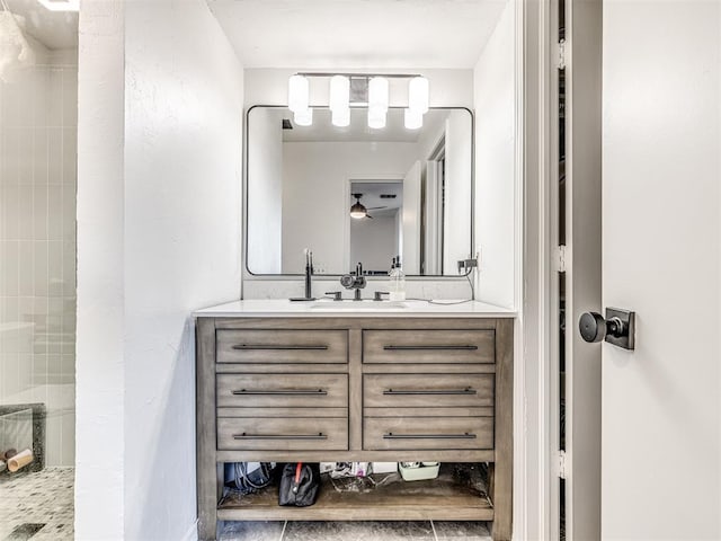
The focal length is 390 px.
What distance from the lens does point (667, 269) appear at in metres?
0.63

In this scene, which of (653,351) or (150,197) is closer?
(653,351)

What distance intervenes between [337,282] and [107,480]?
1.38 m

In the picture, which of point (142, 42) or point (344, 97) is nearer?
point (142, 42)

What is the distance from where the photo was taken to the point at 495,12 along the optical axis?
1.75 meters

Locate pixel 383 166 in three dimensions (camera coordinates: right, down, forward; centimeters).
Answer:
(13, -60, 225)

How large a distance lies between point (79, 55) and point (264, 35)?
108 cm

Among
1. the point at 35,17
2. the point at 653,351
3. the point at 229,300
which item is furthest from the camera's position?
the point at 229,300

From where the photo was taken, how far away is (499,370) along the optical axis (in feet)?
4.94

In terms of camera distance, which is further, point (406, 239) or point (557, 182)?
point (406, 239)

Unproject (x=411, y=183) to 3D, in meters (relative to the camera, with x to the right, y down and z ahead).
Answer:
(0.29, -0.50, 2.23)

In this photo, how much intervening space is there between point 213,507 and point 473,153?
2.10 metres

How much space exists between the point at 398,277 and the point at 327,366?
0.81m

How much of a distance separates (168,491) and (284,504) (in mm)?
453

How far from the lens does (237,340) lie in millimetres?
1511

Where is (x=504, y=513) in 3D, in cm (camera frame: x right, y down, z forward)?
(55, 93, 150)

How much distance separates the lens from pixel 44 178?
137 centimetres

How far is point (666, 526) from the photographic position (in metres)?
0.63

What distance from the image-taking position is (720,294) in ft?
1.76

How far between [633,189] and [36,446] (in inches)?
73.0

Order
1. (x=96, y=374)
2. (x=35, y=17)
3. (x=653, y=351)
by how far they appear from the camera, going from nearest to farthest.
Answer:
(x=653, y=351) → (x=96, y=374) → (x=35, y=17)

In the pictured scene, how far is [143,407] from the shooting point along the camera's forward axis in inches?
46.2

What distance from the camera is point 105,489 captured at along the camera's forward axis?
3.55 ft
